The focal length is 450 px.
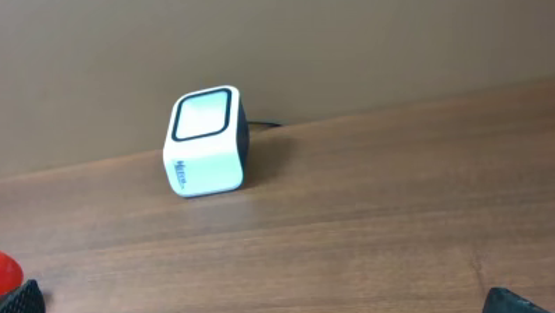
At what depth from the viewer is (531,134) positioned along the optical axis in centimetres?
46.7

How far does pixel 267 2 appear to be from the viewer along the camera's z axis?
1.833 feet

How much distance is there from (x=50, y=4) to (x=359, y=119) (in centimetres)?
44.0

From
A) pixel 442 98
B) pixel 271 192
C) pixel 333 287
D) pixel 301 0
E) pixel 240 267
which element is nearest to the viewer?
pixel 333 287

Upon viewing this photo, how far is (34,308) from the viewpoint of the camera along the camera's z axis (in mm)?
91

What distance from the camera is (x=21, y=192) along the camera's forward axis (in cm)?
67.5

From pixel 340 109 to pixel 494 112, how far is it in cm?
18.9

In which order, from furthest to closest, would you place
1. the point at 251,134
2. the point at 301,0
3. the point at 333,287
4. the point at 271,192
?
the point at 251,134, the point at 301,0, the point at 271,192, the point at 333,287

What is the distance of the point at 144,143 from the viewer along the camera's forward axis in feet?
2.236

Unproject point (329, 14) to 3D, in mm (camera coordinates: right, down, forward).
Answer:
(64, -176, 559)

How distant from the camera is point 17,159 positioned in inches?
28.56

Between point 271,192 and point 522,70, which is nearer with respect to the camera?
point 271,192

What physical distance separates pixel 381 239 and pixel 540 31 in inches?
13.88

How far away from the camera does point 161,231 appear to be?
0.483 m

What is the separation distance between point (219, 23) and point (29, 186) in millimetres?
391

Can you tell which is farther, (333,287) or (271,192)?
(271,192)

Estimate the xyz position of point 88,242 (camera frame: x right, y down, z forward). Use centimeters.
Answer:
(-21.1, 9.6, 49.9)

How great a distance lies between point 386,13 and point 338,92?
0.119 m

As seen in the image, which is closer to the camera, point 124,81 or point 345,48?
point 345,48

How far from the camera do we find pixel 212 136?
1.660 ft

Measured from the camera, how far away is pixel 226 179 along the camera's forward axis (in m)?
0.509

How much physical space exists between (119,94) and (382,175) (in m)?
0.395

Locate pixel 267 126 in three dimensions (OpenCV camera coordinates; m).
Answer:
(-0.016, -0.043, 0.645)
